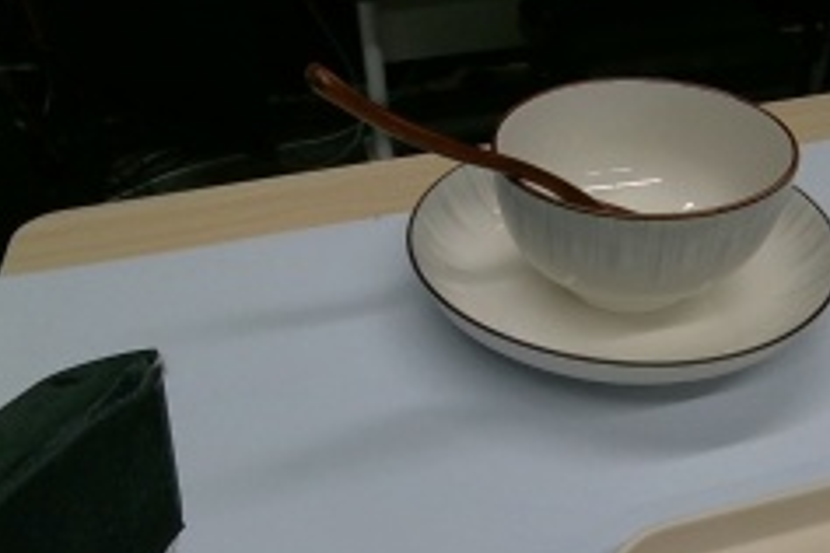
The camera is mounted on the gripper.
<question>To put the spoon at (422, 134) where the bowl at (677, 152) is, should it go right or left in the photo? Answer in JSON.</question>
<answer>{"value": "right"}</answer>
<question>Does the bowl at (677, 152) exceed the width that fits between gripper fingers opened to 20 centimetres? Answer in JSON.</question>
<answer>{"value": false}</answer>
